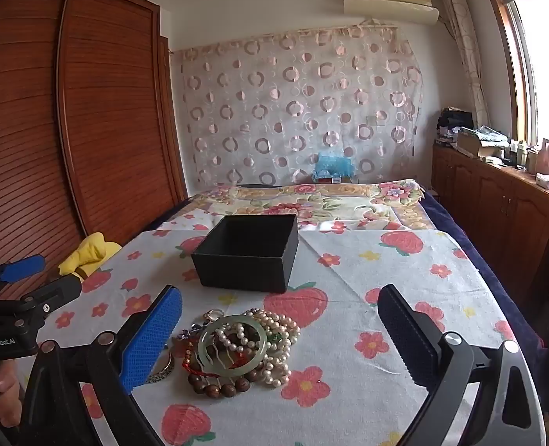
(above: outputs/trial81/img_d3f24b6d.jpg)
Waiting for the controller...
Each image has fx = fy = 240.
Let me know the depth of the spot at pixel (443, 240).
357 millimetres
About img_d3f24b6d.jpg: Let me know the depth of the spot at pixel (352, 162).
2080 millimetres
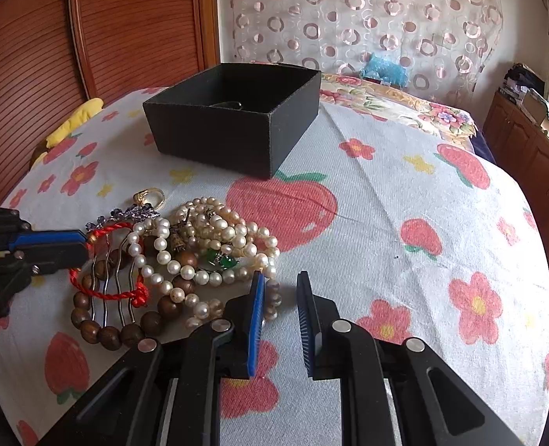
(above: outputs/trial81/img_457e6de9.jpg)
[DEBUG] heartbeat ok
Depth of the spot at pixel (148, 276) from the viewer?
116 millimetres
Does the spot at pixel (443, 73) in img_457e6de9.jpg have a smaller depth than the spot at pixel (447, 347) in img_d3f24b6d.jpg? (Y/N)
N
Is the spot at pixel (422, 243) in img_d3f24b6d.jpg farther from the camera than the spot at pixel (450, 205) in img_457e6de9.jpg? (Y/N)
Y
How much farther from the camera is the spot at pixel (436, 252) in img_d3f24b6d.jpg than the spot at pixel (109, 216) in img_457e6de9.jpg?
166 millimetres
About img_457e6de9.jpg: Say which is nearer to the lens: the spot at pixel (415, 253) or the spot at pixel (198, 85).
the spot at pixel (415, 253)
